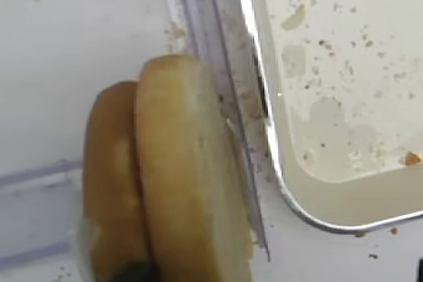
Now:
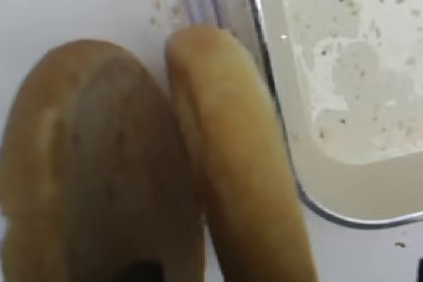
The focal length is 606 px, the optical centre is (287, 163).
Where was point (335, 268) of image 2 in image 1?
[318, 278]
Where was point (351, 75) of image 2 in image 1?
[330, 106]
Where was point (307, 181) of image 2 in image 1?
[295, 194]
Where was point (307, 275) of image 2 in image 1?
moved
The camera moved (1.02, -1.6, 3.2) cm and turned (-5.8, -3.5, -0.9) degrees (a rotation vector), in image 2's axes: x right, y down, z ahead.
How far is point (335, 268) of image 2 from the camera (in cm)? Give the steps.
Match in image 1: (318, 278)
Lens distortion: small
With the camera's turn undone = (318, 278) rotated by (5.8, 3.5, 0.9) degrees = (353, 217)
Parallax in y = 217 - 268 = -51 px
Pixels from centre = 217 - 163 = 54 px
Depth = (focal length × move down - pixels from centre × move ahead) / parallax = (606 × (-1.6) - 54 × 3.2) / (-51) = (-969.6 - 172.8) / (-51) = -1142.4 / (-51) = 22.4 cm
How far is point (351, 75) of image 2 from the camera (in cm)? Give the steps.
Match in image 1: (330, 106)
Lens distortion: small
With the camera's turn undone = (330, 106) rotated by (5.8, 3.5, 0.9) degrees = (370, 44)
Parallax in y = 44 - 75 = -31 px
Pixels from centre = 44 - 163 = -119 px
Depth = (focal length × move down - pixels from centre × move ahead) / parallax = (606 × (-1.6) - (-119) × 3.2) / (-31) = (-969.6 - (-380.8)) / (-31) = -588.8 / (-31) = 19.0 cm
